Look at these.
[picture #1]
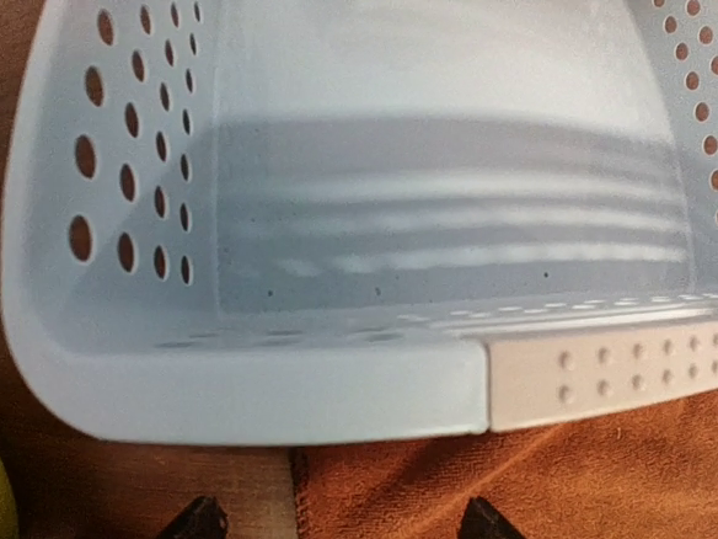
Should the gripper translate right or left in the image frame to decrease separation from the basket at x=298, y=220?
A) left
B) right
A) left

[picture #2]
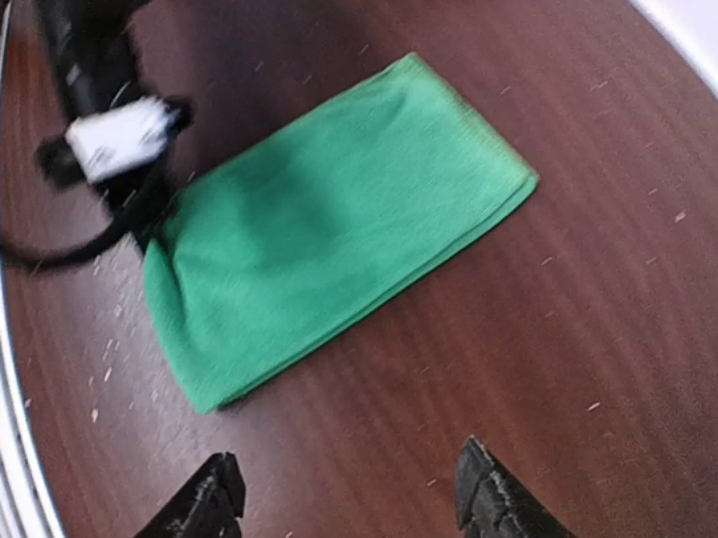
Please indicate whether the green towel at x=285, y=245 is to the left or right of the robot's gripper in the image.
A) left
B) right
A) left

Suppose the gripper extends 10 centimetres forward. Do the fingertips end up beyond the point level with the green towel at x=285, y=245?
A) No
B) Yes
A) No

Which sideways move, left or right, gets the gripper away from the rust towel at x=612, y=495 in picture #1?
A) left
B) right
A) left

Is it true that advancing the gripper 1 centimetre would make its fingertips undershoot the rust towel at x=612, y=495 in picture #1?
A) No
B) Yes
B) Yes

